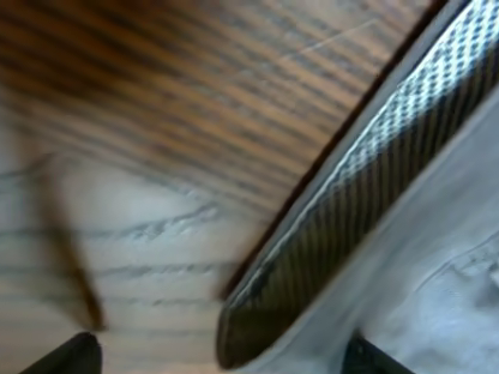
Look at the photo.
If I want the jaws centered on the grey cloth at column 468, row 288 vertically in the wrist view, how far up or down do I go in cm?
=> Up: 1.1 centimeters.
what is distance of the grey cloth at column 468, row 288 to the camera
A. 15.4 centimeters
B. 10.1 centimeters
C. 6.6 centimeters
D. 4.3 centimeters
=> B
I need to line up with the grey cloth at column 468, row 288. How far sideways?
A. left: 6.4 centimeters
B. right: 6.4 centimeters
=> B
